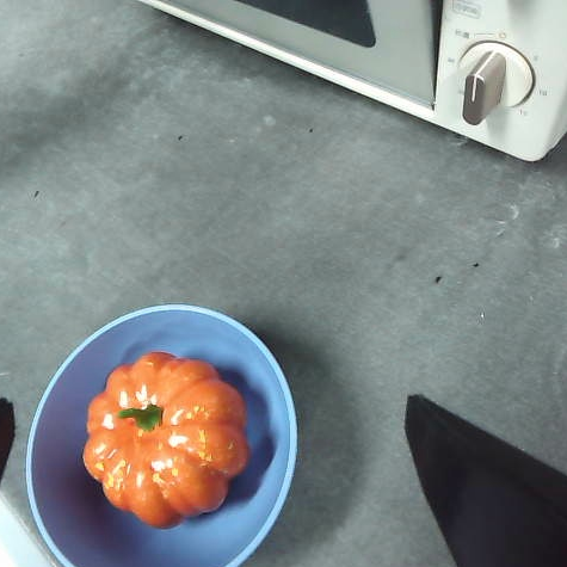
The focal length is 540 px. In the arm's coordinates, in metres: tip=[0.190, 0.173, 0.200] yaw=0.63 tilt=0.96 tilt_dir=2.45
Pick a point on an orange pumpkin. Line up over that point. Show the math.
Orange pumpkin: pixel (162, 436)
Going straight down, the gripper lands at: (324, 524)
Error right in the image ~ -0.062 m
Error up in the image ~ 0.032 m
Image right, in the arm's axes = (cos(yaw), sin(yaw)) = (cos(0.63), sin(0.63)) = (0.808, 0.589)
Image up, in the arm's axes = (-sin(yaw), cos(yaw)) = (-0.589, 0.808)
Move = error right * image right + error up * image up = -0.062 * (0.808, 0.589) + 0.032 * (-0.589, 0.808) = (-0.069, -0.011) m
New position = tip + move = (0.190, 0.173) + (-0.069, -0.011) = (0.121, 0.162) m
Length of the move = sqrt((-0.069)**2 + (-0.011)**2) = 0.070 m
Lined up already (within 0.02 m)? 0.070 >= 0.02, so no
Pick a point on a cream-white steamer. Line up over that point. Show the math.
Cream-white steamer: pixel (517, 127)
Going straight down, the gripper lands at: (324, 524)
Error right in the image ~ 0.123 m
Error up in the image ~ 0.174 m
Image right, in the arm's axes = (cos(yaw), sin(yaw)) = (cos(0.63), sin(0.63)) = (0.808, 0.589)
Image up, in the arm's axes = (-sin(yaw), cos(yaw)) = (-0.589, 0.808)
Move = error right * image right + error up * image up = 0.123 * (0.808, 0.589) + 0.174 * (-0.589, 0.808) = (-0.003, 0.213) m
New position = tip + move = (0.190, 0.173) + (-0.003, 0.213) = (0.187, 0.386) m
Length of the move = sqrt((-0.003)**2 + 0.213**2) = 0.213 m
Lined up already (within 0.02 m)? 0.213 >= 0.02, so no
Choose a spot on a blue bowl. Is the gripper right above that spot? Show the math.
Blue bowl: pixel (260, 388)
Going straight down, the gripper lands at: (324, 524)
Error right in the image ~ -0.024 m
Error up in the image ~ 0.064 m
Image right, in the arm's axes = (cos(yaw), sin(yaw)) = (cos(0.63), sin(0.63)) = (0.808, 0.589)
Image up, in the arm's axes = (-sin(yaw), cos(yaw)) = (-0.589, 0.808)
Move = error right * image right + error up * image up = -0.024 * (0.808, 0.589) + 0.064 * (-0.589, 0.808) = (-0.057, 0.038) m
New position = tip + move = (0.190, 0.173) + (-0.057, 0.038) = (0.133, 0.211) m
Length of the move = sqrt((-0.057)**2 + 0.038**2) = 0.069 m
Lined up (within 0.02 m)? 0.069 >= 0.02, so no
